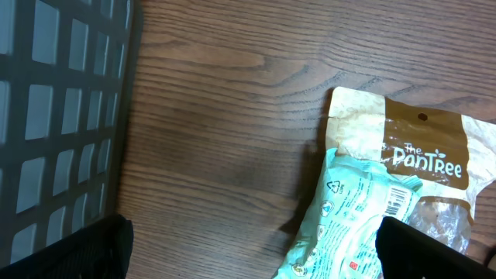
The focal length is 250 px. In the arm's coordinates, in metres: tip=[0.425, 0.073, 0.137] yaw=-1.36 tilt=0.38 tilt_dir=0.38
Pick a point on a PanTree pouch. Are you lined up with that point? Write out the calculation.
PanTree pouch: at (431, 143)
Going straight down, the gripper lands at: (258, 163)
Error right in the image ≈ 0.136 m
Error up in the image ≈ 0.023 m
Image right, in the arm's axes = (cos(yaw), sin(yaw)) = (cos(-1.36), sin(-1.36)) = (0.209, -0.978)
Image up, in the arm's axes = (-sin(yaw), cos(yaw)) = (0.978, 0.209)
Move = error right · image right + error up · image up = 0.136 · (0.209, -0.978) + 0.023 · (0.978, 0.209) = (0.051, -0.128) m
New position = tip + move = (0.425, 0.073) + (0.051, -0.128) = (0.476, -0.055) m
Length of the move = √(0.051² + (-0.128)²) = 0.138 m
Lined up (within 0.02 m)? 0.138 ≥ 0.02, so no
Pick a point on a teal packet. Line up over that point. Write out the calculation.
Teal packet: at (362, 196)
Going straight down, the gripper lands at: (258, 163)
Error right in the image ≈ 0.077 m
Error up in the image ≈ -0.013 m
Image right, in the arm's axes = (cos(yaw), sin(yaw)) = (cos(-1.36), sin(-1.36)) = (0.209, -0.978)
Image up, in the arm's axes = (-sin(yaw), cos(yaw)) = (0.978, 0.209)
Move = error right · image right + error up · image up = 0.077 · (0.209, -0.978) + (-0.013) · (0.978, 0.209) = (0.003, -0.078) m
New position = tip + move = (0.425, 0.073) + (0.003, -0.078) = (0.428, -0.005) m
Length of the move = √(0.003² + (-0.078)²) = 0.078 m
Lined up before moving (within 0.02 m)? 0.078 ≥ 0.02, so no
